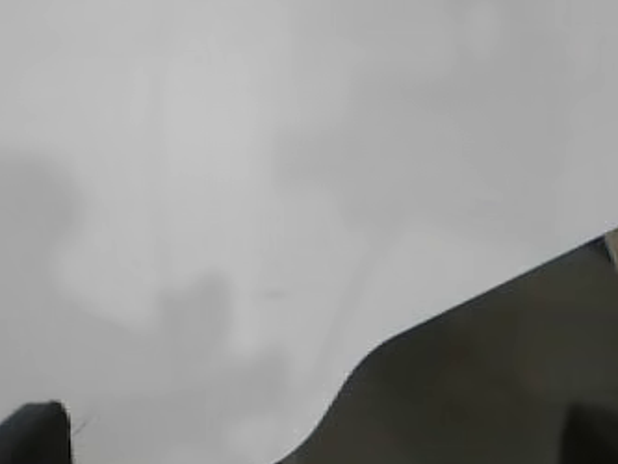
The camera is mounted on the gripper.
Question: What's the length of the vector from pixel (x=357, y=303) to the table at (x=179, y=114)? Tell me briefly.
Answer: It comes to 9.7 centimeters.

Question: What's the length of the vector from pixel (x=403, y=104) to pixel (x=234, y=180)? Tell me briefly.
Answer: It comes to 7.1 centimeters.

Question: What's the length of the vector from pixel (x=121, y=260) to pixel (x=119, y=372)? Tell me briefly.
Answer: It comes to 4.0 centimeters.

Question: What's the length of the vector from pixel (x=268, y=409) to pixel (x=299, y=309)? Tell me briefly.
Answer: It comes to 4.0 centimeters.

